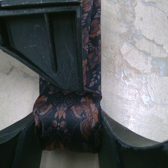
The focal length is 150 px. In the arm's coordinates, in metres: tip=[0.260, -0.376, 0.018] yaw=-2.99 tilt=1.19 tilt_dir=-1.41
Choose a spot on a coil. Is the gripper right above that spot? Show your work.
Coil: pixel (65, 112)
Going straight down, the gripper lands at: (70, 109)
Gap right in the image ≈ -0.001 m
Gap up in the image ≈ -0.009 m
Image right, in the arm's axes = (cos(yaw), sin(yaw)) = (cos(-2.99), sin(-2.99)) = (-0.989, -0.151)
Image up, in the arm's axes = (-sin(yaw), cos(yaw)) = (0.151, -0.989)
Move = gap right × image right + gap up × image up = -0.001 × (-0.989, -0.151) + (-0.009) × (0.151, -0.989) = (0.000, 0.009) m
New position = tip + move = (0.260, -0.376) + (0.000, 0.009) = (0.260, -0.367) m
Distance to move = √(0.000² + 0.009²) = 0.009 m
Lined up (within 0.02 m)? 0.009 < 0.02, so yes
